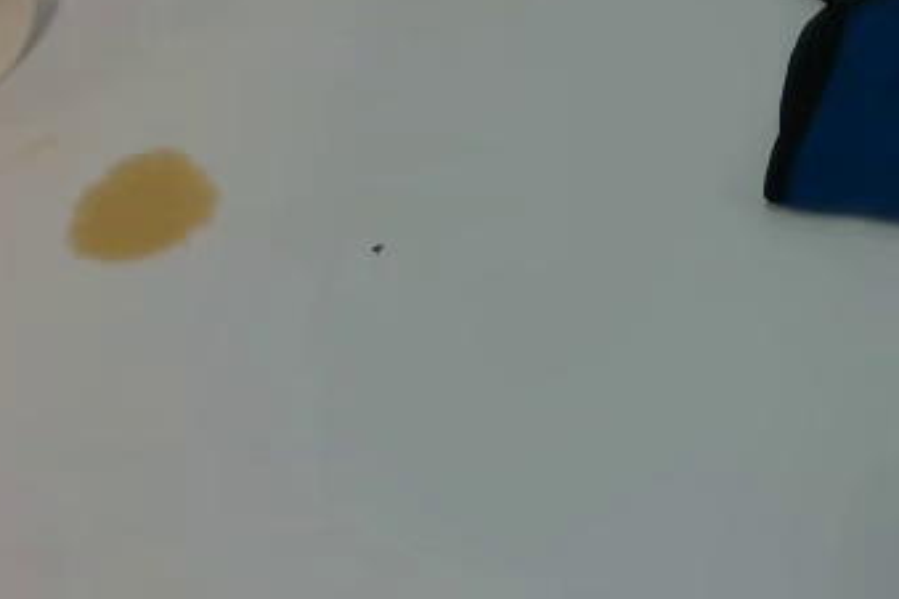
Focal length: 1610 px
The distance from the camera to the stain near <155, 194> is 62.0 cm.
The span of the stain near <155, 194> from edge to edge is 5.4 cm.
